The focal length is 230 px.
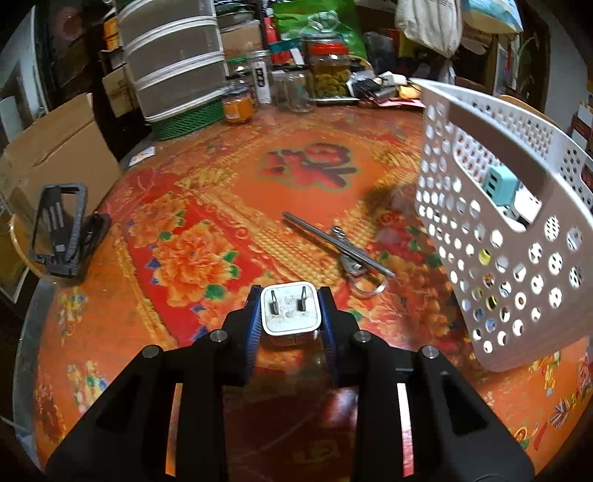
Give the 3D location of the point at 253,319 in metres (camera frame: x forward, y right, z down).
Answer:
(0.087, -0.015, 0.035)

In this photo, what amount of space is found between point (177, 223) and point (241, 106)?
31.2cm

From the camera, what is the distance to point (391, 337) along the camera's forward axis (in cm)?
13.6

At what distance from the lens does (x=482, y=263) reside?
0.096 metres

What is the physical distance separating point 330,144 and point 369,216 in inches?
6.64

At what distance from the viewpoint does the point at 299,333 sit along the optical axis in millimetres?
92

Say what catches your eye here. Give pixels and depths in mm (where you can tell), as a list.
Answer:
- black phone stand [61,230]
- white plug adapter [290,310]: 97 mm
- white perforated basket [519,282]
- ring [367,290]

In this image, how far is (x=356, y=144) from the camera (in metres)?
0.324

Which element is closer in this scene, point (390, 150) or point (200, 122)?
point (390, 150)

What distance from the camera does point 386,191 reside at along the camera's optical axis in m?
0.240

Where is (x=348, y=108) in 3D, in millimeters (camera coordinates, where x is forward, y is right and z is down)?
(458, 135, -289)

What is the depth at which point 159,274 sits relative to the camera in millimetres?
198

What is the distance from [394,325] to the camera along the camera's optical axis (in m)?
0.142

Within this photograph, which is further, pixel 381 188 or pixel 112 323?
pixel 381 188

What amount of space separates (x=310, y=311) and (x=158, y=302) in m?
0.153

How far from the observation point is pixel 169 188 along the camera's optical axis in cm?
30.6

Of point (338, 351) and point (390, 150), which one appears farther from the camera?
point (390, 150)

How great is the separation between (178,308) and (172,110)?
1.549 feet
